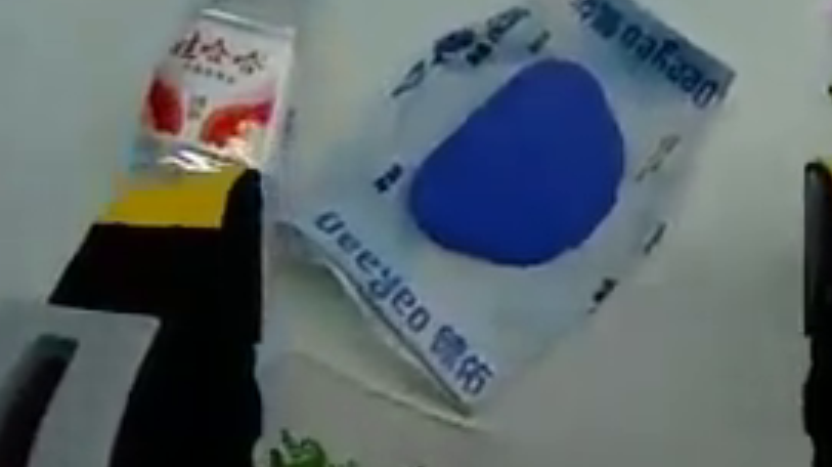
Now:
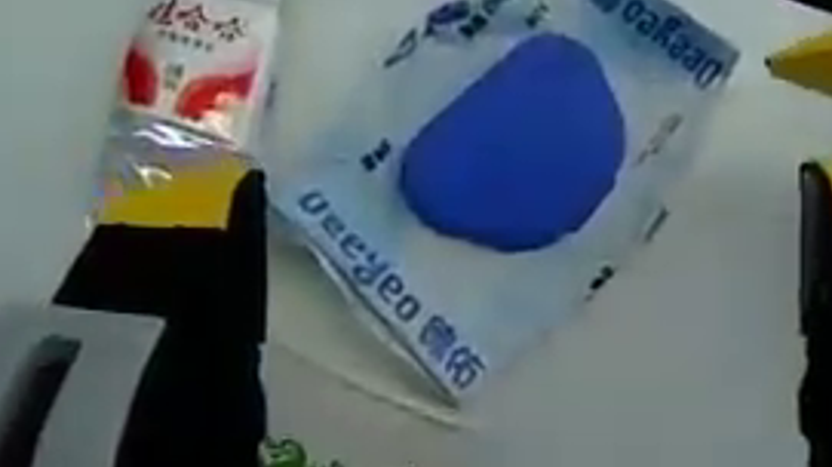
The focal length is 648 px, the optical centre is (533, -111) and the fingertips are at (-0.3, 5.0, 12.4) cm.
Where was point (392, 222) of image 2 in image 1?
[403, 239]
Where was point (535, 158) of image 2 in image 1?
[538, 177]
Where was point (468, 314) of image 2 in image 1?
[476, 325]
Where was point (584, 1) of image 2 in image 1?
[584, 27]
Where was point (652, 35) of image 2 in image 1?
[650, 58]
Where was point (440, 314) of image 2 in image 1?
[449, 325]
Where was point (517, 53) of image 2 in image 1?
[520, 79]
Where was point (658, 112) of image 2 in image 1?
[657, 131]
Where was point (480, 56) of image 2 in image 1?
[484, 83]
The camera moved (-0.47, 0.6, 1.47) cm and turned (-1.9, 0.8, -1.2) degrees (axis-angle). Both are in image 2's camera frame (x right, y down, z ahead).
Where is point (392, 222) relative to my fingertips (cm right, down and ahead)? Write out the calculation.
Match in image 1: (403, 239)
Lens distortion: too large to triangulate
Depth by eye ≈ 20.6 cm
Right of the camera ≈ -5.0 cm
Down from the camera ≈ 11.9 cm
From the fingertips = (right, down, depth) − fingertips = (-5.0, 11.9, 20.6) − (-0.3, 5.0, 12.4) = (-4.7, 6.9, 8.2) cm
Between the fingers? no
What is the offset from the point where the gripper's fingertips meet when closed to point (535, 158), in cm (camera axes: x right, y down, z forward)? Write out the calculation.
Match in image 1: (538, 177)
Lens distortion: noticeable, but triangulation still works here
Corrected for the turn = (538, 177) rotated by (1.9, -0.8, 1.2) degrees = (523, 152)
Disparity in x = 523 − 535 = -12 px
Pixels from centre = 523 − 533 = -10 px
Depth = (focal length × move right − pixels from centre × move ahead) ÷ disparity = (648 × (-0.47) − (-10) × 1.47) ÷ (-12) = (-304.56 − (-14.7)) ÷ (-12) = -289.86 ÷ (-12) = 24.2 cm
Right of the camera ≈ 0.1 cm
Down from the camera ≈ 10.7 cm
From the fingertips = (right, down, depth) − fingertips = (0.1, 10.7, 24.2) − (-0.3, 5.0, 12.4) = (0.4, 5.7, 11.8) cm
Between the fingers? no
